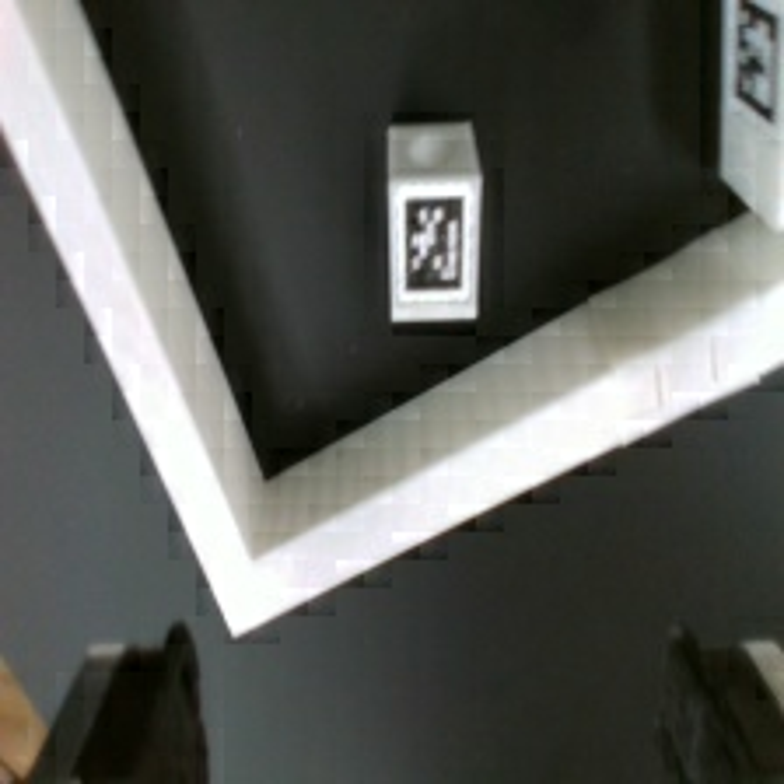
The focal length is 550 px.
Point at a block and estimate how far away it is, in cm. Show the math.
Position in the image: (435, 169)
Edges: (390, 222), (477, 222)
Apparent size = 477 - 390 = 87 px
Real size ≈ 2.9 cm
Distance from the camera = focal length * real size / apparent size = 550 * 2.9 / 87 = 18.3 cm
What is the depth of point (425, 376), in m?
0.24
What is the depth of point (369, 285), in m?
0.23
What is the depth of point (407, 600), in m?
0.29
